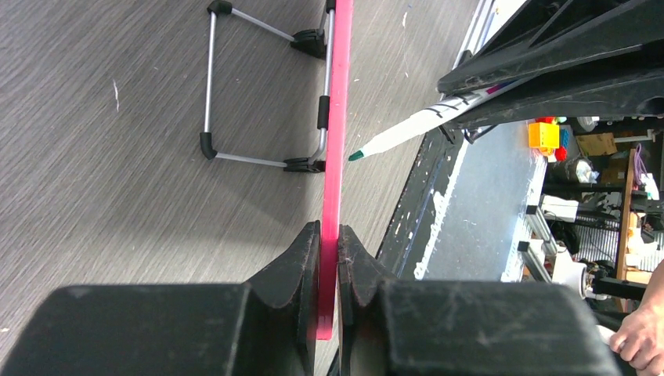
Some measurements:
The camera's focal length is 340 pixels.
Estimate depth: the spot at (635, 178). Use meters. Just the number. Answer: 2.485
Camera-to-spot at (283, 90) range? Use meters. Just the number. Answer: 0.389
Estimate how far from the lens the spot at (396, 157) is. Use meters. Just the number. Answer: 0.536
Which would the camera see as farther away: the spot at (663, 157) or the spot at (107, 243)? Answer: spot at (663, 157)
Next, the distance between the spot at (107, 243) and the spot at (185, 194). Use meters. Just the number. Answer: 0.074
